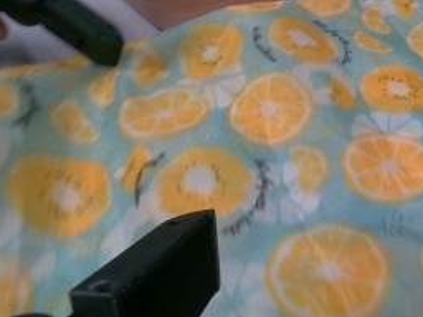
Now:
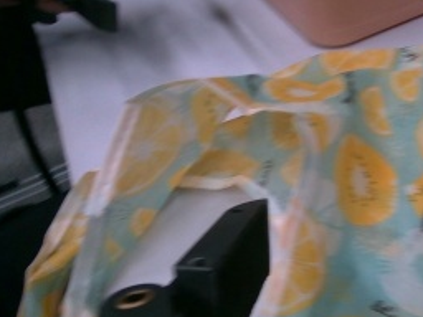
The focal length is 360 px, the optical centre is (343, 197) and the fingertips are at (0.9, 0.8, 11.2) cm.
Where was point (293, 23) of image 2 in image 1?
[135, 11]
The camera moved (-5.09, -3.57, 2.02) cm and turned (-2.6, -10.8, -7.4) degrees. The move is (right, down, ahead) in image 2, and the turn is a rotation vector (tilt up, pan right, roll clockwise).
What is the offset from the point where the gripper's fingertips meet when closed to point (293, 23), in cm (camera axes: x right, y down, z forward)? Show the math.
Match in image 1: (135, 11)
Lens distortion: small
With the camera's turn undone = (135, 11) rotated by (2.6, 10.8, 7.4) degrees = (238, -14)
Disparity in x = 238 - 293 = -55 px
Pixels from centre = 238 - 343 = -105 px
Depth = (focal length × move right - pixels from centre × move ahead) / disparity = (360 × (-5.09) - (-105) × 2.02) / (-55) = (-1832.4 - (-212.1)) / (-55) = -1620.3 / (-55) = 29.5 cm
Right of the camera = (x - centre x) × depth / focal length = (293 - 343) × 29.5 / 360 = -4.1 cm
Down from the camera = (y - centre y) × depth / focal length = (23 - 197) × 29.5 / 360 = -14.3 cm
From the fingertips = (right, down, depth) - fingertips = (-4.1, -14.3, 29.5) - (0.9, 0.8, 11.2) = (-5.0, -15.1, 18.3) cm
Between the fingers? no
